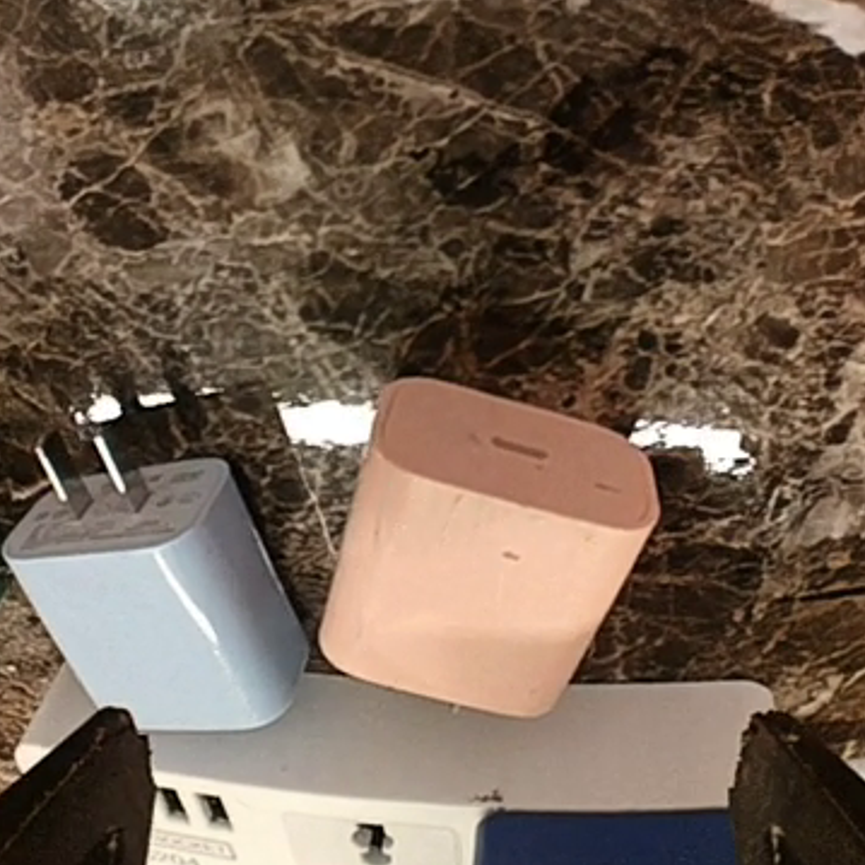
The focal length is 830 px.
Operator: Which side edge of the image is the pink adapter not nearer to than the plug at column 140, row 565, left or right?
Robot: left
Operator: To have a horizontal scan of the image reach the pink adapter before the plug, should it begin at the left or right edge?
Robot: right
